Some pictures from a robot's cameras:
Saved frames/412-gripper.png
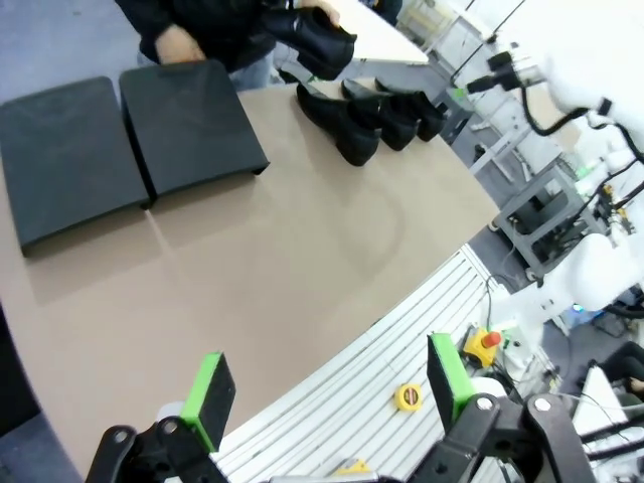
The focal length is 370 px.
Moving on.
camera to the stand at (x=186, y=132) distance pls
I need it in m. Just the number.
0.56
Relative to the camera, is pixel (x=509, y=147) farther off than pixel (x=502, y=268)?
yes
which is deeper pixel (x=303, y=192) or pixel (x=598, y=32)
pixel (x=598, y=32)
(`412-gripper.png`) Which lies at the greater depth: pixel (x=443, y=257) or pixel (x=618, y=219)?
pixel (x=618, y=219)
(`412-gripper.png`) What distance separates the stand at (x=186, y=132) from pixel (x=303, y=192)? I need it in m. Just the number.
0.26
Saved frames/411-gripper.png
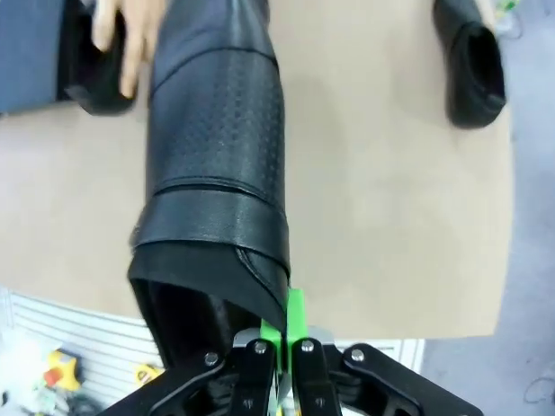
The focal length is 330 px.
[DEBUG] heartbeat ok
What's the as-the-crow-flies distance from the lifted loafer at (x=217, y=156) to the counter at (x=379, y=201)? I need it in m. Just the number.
0.33
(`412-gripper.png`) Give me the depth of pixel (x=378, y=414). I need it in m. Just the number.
0.70
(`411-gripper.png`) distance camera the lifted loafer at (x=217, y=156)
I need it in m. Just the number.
0.12
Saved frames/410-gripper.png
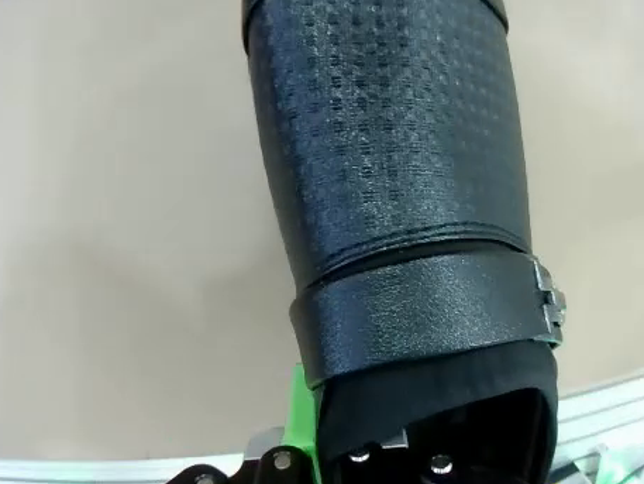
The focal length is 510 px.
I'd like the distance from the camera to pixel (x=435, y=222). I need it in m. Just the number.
0.11
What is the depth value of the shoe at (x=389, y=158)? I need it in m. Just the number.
0.11
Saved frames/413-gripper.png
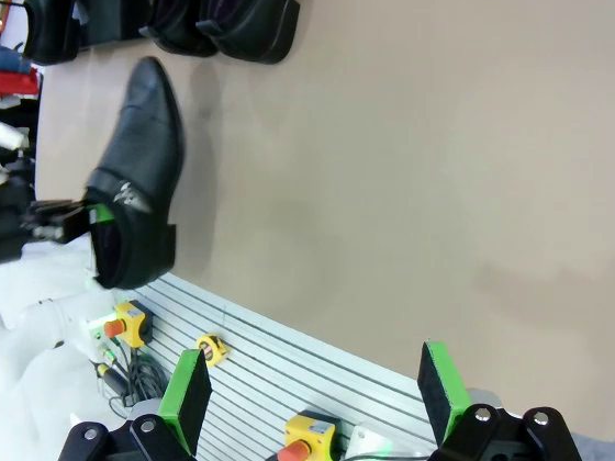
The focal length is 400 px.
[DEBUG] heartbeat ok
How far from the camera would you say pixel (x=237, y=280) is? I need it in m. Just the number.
0.48
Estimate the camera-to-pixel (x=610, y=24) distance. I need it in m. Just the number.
0.23
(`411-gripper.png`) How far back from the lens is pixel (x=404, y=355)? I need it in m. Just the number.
0.54
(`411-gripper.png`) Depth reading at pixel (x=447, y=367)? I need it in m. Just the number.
1.25
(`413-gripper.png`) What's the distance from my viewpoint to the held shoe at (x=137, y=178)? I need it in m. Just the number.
0.40
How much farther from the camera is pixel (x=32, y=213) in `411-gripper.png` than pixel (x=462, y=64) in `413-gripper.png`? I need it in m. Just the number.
0.16
